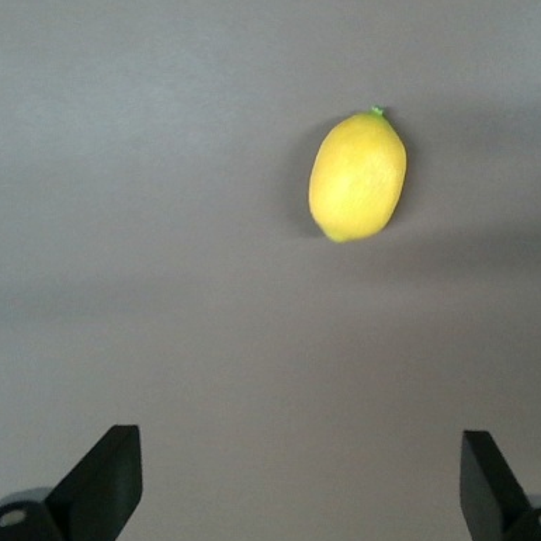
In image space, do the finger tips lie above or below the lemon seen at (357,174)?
The finger tips appear below the lemon seen at (357,174) in the photo.

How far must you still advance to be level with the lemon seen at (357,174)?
Approx. 20.0 cm.

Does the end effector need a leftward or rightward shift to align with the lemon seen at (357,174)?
It's right for the lemon seen at (357,174).

